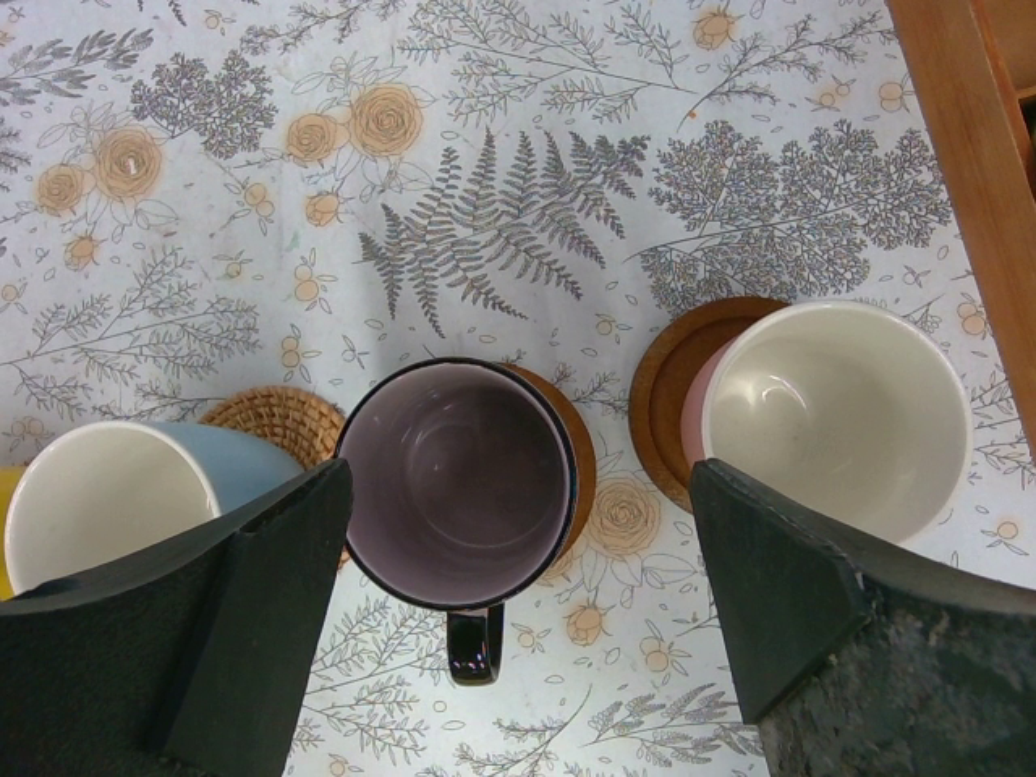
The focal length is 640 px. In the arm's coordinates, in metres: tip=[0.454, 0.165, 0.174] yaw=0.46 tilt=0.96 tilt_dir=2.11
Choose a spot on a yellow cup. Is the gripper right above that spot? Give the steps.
Yellow cup: pixel (5, 470)
Where the gripper would land: (558, 460)
Gap right in the picture ≈ -0.265 m
Gap up in the picture ≈ -0.006 m
Picture right, in the arm's axes = (cos(yaw), sin(yaw)) = (cos(0.46), sin(0.46)) = (0.896, 0.444)
Picture up, in the arm's axes = (-sin(yaw), cos(yaw)) = (-0.444, 0.896)
Move = gap right * picture right + gap up * picture up = -0.265 * (0.896, 0.444) + (-0.006) * (-0.444, 0.896) = (-0.235, -0.123) m
Target = tip + move = (0.454, 0.165) + (-0.235, -0.123) = (0.219, 0.042) m
Distance to move = sqrt((-0.235)^2 + (-0.123)^2) = 0.265 m
Lined up (within 0.02 m)? 0.265 >= 0.02, so no
